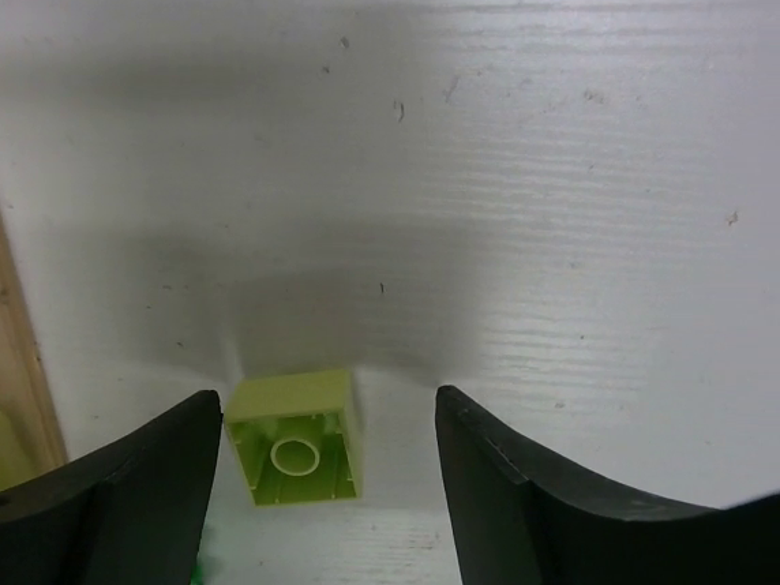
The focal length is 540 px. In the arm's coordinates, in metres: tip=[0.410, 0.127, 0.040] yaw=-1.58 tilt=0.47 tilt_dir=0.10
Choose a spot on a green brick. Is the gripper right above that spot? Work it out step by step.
Green brick: pixel (291, 424)
Spot straight below the gripper: (327, 399)
Gap right in the picture ≈ -0.009 m
Gap up in the picture ≈ -0.004 m
Picture right, in the arm's axes = (cos(yaw), sin(yaw)) = (cos(-1.58), sin(-1.58)) = (-0.009, -1.000)
Picture up, in the arm's axes = (-sin(yaw), cos(yaw)) = (1.000, -0.009)
Move = gap right × picture right + gap up × picture up = -0.009 × (-0.009, -1.000) + (-0.004) × (1.000, -0.009) = (-0.004, 0.009) m
Target = tip + move = (0.410, 0.127) + (-0.004, 0.009) = (0.406, 0.136) m
Distance to move = √((-0.004)² + 0.009²) = 0.010 m
Lined up (within 0.02 m)? 0.010 < 0.02, so yes
